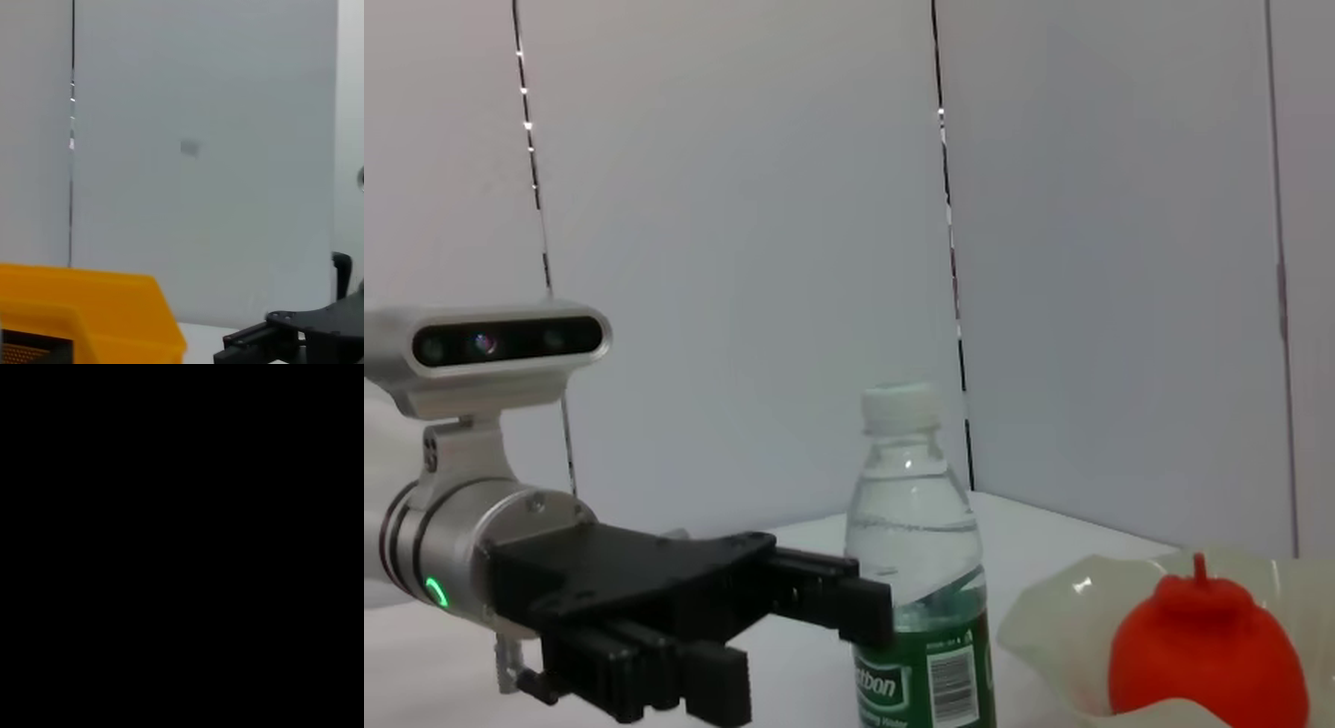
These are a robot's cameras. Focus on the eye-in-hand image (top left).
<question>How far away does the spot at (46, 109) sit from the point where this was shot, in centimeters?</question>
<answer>83.2 centimeters</answer>
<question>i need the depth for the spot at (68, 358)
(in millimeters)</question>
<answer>338 millimeters</answer>
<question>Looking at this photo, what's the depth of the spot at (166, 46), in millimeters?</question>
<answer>854 millimeters</answer>
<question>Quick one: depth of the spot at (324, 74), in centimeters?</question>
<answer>79.4 centimeters</answer>
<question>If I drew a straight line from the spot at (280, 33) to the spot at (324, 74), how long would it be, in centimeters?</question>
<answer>8.6 centimeters</answer>
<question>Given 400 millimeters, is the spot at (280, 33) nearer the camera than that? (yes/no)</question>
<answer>no</answer>
